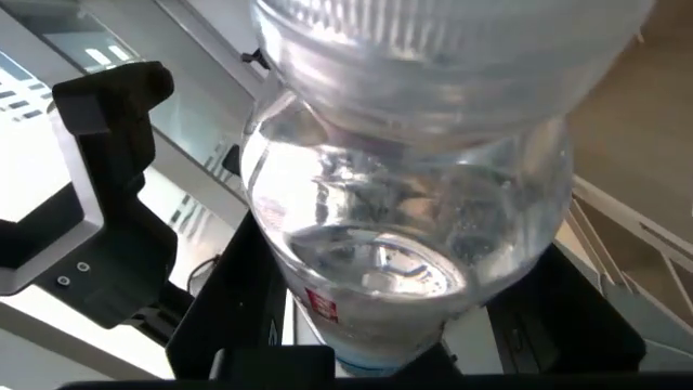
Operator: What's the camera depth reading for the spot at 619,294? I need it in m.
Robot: 0.895 metres.
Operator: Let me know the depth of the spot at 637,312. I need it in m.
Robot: 0.873 metres.
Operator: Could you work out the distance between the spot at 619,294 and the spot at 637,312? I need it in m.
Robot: 0.056 metres.
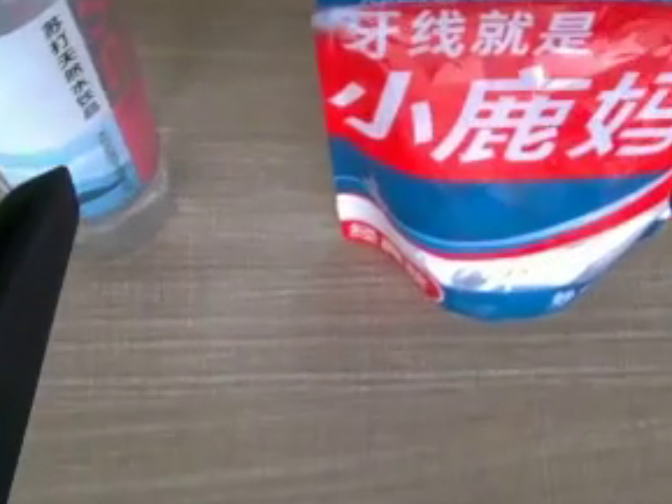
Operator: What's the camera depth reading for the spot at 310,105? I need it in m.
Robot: 0.339 metres.
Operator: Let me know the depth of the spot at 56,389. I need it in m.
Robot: 0.292 metres.
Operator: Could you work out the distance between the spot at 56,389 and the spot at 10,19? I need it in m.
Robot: 0.175 metres.
